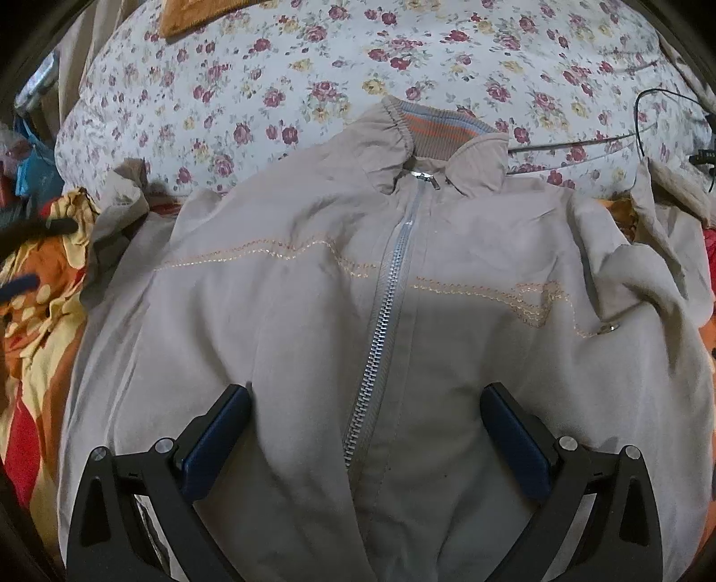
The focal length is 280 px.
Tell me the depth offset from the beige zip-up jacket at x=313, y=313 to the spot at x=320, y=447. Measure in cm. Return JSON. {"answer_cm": -2.6}
